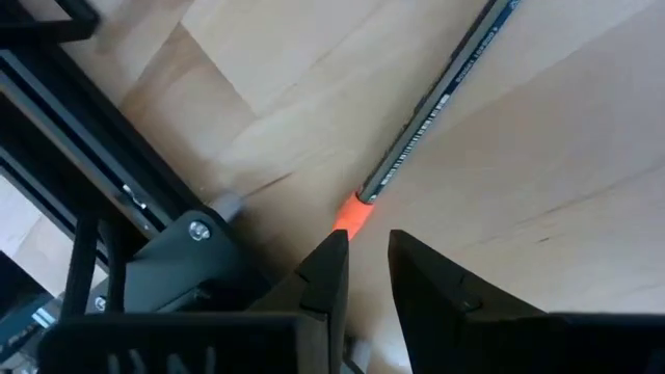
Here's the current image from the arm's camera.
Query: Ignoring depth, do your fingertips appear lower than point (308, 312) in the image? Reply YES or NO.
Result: NO.
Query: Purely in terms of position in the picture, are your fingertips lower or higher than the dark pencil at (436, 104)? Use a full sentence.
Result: The fingertips are lower in the picture.
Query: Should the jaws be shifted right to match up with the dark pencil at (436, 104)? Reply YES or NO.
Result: YES
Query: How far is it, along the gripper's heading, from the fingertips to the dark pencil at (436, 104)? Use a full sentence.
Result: The fingertips would draw even with the dark pencil at (436, 104) after a forward move of 2.5 cm.
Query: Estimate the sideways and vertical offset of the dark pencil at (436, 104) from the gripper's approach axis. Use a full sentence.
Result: The in-plane displacement from the gripper axis to the dark pencil at (436, 104) amounts to 2.5 cm right and 4.3 cm up.
